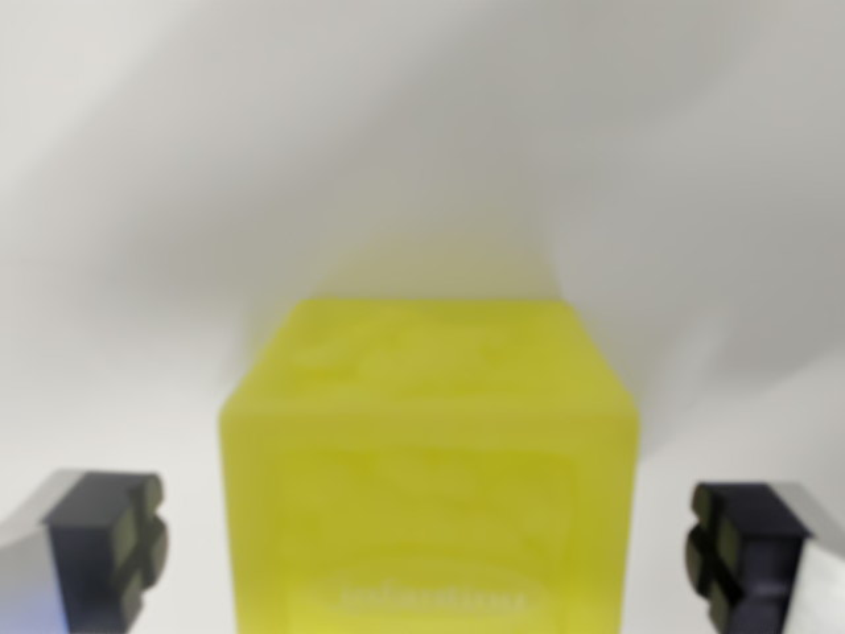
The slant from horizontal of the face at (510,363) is 90°.
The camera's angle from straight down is 17°.
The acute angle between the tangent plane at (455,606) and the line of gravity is 80°.
